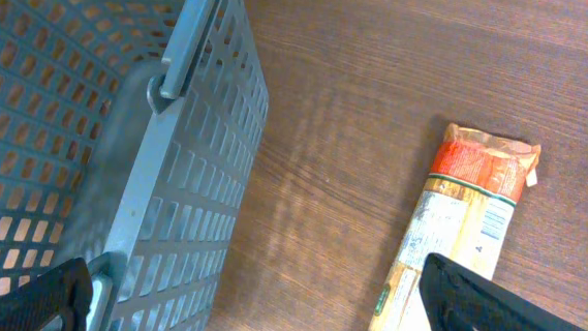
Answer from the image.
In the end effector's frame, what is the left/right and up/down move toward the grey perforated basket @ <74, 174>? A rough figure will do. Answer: left 10 in, down 6 in
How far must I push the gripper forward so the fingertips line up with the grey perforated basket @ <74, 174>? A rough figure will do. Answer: 13 in
